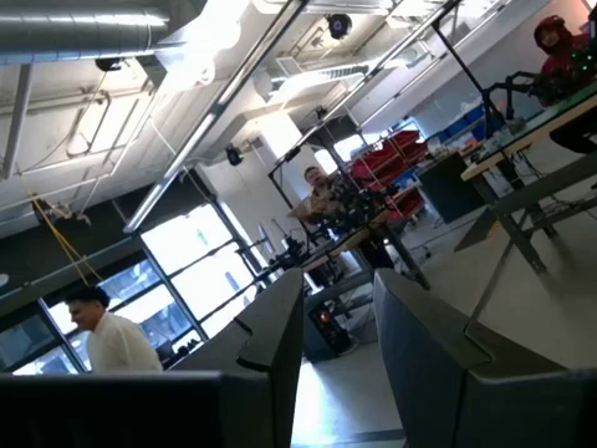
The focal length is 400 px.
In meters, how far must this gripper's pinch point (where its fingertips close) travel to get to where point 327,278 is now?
4.315

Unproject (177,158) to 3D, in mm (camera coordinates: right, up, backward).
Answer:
(-1331, 720, -4523)

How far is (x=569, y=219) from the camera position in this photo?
122.32 inches

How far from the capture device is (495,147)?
2.427 m

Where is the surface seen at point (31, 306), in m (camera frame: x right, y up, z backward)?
(-2.879, -0.894, -4.446)

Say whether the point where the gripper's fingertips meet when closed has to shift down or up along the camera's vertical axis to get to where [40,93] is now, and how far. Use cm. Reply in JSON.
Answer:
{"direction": "up", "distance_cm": 101.3}

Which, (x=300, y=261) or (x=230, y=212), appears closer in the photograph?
(x=300, y=261)

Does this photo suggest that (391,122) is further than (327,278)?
Yes

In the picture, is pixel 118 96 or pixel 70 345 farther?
pixel 70 345

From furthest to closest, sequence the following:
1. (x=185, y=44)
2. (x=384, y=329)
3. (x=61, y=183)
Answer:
(x=61, y=183), (x=185, y=44), (x=384, y=329)

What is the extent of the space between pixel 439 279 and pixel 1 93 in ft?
12.640

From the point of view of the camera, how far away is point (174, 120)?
14.394ft

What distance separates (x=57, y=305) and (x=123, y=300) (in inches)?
27.76

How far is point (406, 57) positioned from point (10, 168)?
15.035 ft

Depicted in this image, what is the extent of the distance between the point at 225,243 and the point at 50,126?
2.584m

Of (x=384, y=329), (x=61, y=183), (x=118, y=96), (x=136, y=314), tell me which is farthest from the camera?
(x=136, y=314)

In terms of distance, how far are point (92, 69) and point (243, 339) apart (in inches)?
147.69

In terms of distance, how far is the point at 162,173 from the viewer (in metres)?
5.218

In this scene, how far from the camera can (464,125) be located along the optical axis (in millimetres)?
4240

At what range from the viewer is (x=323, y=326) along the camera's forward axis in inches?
149.00

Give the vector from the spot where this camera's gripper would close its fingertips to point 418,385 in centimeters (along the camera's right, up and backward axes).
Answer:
(0.9, -1.2, 3.2)

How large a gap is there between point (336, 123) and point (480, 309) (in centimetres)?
341.0

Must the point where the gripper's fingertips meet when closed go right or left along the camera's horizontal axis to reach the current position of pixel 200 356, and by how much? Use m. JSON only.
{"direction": "left", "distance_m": 0.029}

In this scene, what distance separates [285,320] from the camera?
0.245 ft

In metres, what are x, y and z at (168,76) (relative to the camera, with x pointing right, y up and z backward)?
(-0.994, 1.131, -3.144)

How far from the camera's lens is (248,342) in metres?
0.066

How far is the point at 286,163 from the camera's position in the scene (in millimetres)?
5293
